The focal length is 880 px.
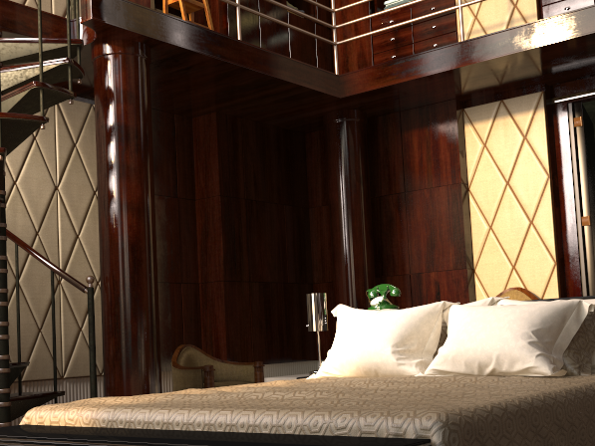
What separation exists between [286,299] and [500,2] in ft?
8.66

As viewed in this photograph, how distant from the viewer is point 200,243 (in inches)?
250

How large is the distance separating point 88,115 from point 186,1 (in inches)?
39.5

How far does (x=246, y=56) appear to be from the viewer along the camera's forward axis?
543 centimetres

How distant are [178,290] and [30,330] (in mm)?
1270

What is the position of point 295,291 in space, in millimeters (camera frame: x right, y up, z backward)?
(-16, -531, -6846)

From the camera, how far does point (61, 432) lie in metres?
2.31

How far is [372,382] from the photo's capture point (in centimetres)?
277

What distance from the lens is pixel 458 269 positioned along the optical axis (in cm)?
628

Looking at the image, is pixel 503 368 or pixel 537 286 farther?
pixel 537 286

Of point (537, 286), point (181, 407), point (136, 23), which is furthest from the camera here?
point (537, 286)

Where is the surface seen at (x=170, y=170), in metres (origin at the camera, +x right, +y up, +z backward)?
(-0.90, 0.37, -6.27)

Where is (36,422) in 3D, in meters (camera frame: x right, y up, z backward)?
(-0.78, -0.60, -2.61)

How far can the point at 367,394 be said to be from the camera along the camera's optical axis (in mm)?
2350

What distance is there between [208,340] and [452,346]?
135 inches

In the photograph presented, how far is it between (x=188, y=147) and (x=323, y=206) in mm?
1231

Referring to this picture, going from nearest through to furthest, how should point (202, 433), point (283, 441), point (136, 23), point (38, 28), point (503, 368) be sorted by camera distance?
point (283, 441), point (202, 433), point (503, 368), point (38, 28), point (136, 23)

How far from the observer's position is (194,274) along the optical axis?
633 cm

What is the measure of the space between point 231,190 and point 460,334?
3537mm

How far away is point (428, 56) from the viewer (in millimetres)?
5806

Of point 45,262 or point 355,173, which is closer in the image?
point 45,262

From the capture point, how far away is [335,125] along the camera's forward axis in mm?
6546

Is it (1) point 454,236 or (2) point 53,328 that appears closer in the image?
(2) point 53,328
